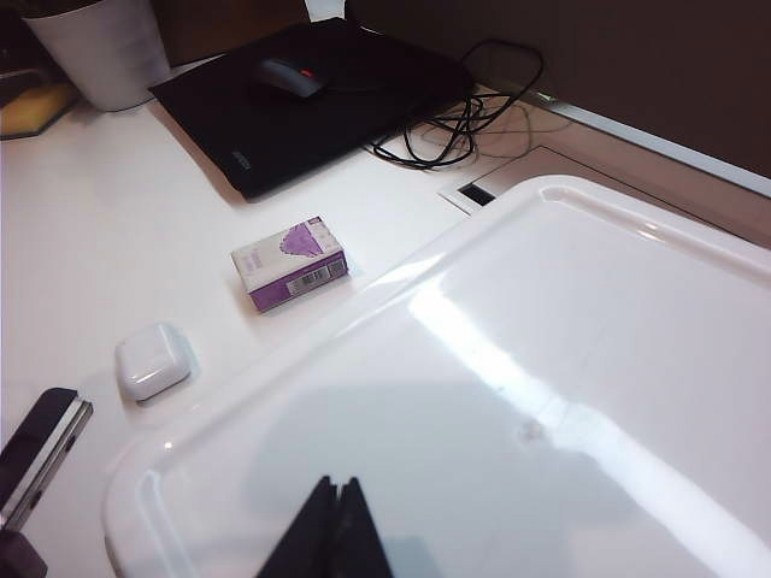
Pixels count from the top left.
Q1. Relative to the gripper, how far over to the left or right is the white oblong case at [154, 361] in centimetres? Tell me briefly.
A1. Close to 15.2 centimetres to the left.

Q2. Give the along-axis distance from the fingertip plane to the white-and-purple box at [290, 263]. Report lengths in centimetres. Tell me briefly.
A2. That'd be 28.5 centimetres.

Q3. how much further does the gripper need to advance to be level with the white oblong case
Report lengths in centimetres. Tell me briefly.
A3. Approximately 21.7 centimetres.

